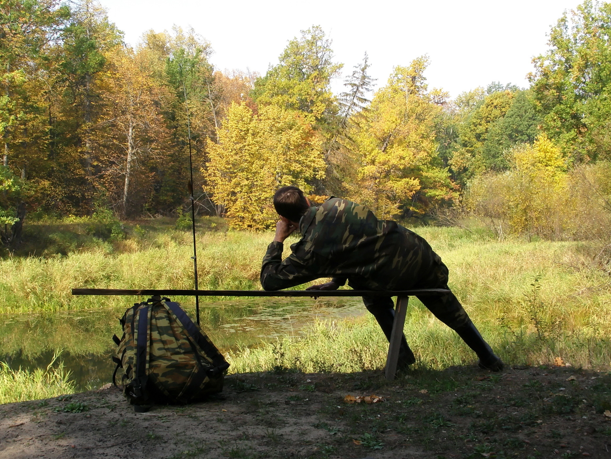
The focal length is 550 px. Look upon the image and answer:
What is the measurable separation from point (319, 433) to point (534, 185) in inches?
1007

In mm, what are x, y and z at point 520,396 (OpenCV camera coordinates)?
(1535, 1188, 3966)

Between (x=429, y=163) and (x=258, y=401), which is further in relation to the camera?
(x=429, y=163)

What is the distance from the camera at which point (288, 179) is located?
3550 centimetres

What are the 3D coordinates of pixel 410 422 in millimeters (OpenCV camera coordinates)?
(686, 1262, 3644)

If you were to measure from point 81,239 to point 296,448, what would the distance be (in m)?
23.8

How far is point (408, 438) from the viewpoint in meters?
3.34

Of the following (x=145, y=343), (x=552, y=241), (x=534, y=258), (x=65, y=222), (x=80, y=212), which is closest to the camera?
(x=145, y=343)

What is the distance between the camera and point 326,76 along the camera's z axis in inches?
1691

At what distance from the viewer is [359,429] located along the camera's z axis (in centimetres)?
352

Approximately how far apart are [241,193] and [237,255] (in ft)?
49.6

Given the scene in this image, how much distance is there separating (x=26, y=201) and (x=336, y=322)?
910 inches

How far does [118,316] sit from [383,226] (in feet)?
40.7

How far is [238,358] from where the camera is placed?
304 inches

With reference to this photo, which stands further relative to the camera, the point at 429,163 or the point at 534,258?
the point at 429,163

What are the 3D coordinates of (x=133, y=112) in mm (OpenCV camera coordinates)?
(-11128, -7584, 35650)

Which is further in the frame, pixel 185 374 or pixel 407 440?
pixel 185 374

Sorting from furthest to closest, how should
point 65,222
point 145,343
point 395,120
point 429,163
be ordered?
point 429,163 > point 395,120 > point 65,222 > point 145,343

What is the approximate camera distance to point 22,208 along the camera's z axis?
24240mm

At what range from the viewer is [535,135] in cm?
4928

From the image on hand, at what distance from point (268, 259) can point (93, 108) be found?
120ft

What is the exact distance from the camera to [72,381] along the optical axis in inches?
313

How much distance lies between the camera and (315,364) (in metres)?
5.75
